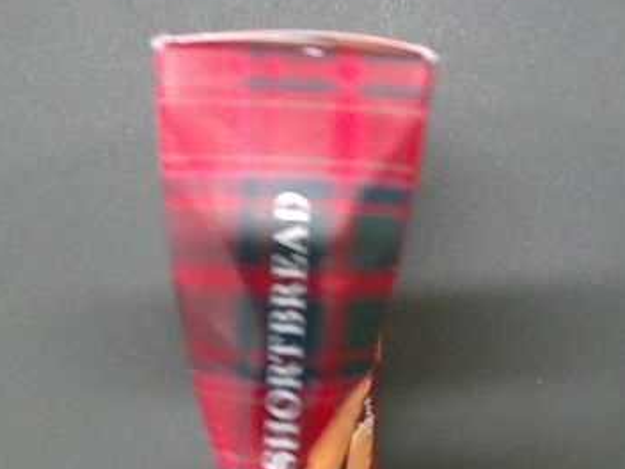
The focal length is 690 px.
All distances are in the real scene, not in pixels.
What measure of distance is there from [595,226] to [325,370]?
131 mm

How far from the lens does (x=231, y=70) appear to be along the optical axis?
105 millimetres

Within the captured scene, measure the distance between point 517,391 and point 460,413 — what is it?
19 mm

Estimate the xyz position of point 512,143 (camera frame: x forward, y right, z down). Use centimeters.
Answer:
(20.3, 5.9, -2.7)

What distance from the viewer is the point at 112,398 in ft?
0.717

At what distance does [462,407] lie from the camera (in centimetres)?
21.1

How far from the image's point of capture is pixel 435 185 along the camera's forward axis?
20.6 cm

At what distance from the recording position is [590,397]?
0.208m

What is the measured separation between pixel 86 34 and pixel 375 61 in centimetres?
13.3

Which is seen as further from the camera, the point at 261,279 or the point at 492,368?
the point at 492,368

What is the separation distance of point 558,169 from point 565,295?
0.125 ft

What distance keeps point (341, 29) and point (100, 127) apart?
0.252 ft

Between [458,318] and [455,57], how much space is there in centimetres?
7.7

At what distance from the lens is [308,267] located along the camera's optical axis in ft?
0.335

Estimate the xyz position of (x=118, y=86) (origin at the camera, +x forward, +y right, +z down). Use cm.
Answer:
(21.0, -5.7, -4.3)

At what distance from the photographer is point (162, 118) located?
110mm

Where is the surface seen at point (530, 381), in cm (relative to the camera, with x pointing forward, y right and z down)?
(20.9, 6.8, 4.6)

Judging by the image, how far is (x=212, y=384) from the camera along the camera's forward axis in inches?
4.22

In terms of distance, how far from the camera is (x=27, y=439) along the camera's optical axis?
22.2cm

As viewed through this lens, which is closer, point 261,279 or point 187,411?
point 261,279

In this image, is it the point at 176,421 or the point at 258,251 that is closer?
the point at 258,251
